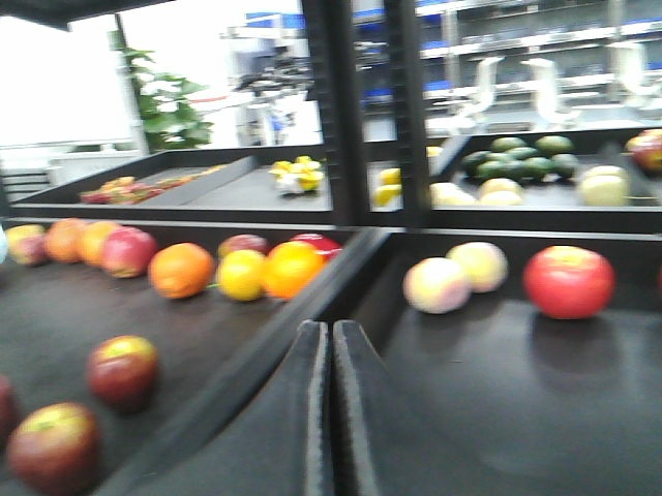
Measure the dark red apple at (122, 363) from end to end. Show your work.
Physical span ≈ 8.3 cm
Endpoints: (122, 336), (122, 412)
Apparent span = 412 - 336 = 76 px
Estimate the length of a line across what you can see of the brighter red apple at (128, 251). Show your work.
Physical span ≈ 9.6 cm
Endpoints: (116, 276), (139, 230)
Apparent span = √((139 - 116)² + (276 - 230)²) = 51 px
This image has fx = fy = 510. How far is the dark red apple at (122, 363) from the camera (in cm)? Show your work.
Distance from the camera = focal length · physical span / apparent span = 510 · 8.3 / 76 = 55.7 cm
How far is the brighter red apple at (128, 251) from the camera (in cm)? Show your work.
Distance from the camera = focal length · physical span / apparent span = 510 · 9.6 / 51 = 96.0 cm
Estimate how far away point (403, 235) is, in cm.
84.5
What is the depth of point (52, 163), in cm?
223.2
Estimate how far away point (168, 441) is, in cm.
43.4
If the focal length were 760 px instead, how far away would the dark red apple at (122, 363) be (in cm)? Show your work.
Distance from the camera = focal length · physical span / apparent span = 760 · 8.3 / 76 = 83.0 cm
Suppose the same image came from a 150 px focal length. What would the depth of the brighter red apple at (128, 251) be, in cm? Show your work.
Distance from the camera = focal length · physical span / apparent span = 150 · 9.6 / 51 = 28.2 cm
